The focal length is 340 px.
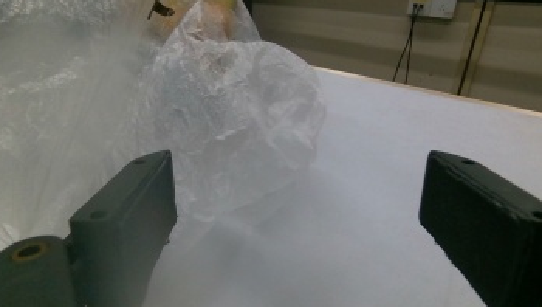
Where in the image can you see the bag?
(95, 103)

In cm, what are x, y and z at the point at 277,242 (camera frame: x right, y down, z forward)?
(0.5, 6.1, 23.0)

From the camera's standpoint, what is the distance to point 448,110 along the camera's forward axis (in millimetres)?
399

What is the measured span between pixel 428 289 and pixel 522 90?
1.484m

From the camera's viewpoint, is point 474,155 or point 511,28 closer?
point 474,155

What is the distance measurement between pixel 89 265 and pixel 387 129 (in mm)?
341

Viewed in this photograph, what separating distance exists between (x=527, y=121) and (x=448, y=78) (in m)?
1.212

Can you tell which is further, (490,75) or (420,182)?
(490,75)

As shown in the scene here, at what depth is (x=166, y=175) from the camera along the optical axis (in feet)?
0.317

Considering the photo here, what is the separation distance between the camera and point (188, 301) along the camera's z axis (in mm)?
193

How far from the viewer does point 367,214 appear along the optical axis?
252 millimetres

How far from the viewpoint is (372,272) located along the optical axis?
0.208 meters

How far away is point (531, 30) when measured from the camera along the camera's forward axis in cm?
122.9

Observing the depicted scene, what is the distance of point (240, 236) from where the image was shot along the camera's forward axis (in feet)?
0.776

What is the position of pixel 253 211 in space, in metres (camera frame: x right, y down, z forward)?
(-0.014, 0.044, 0.258)

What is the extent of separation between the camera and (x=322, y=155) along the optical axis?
0.323m

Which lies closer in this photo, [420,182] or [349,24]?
[420,182]

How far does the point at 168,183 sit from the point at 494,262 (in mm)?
84
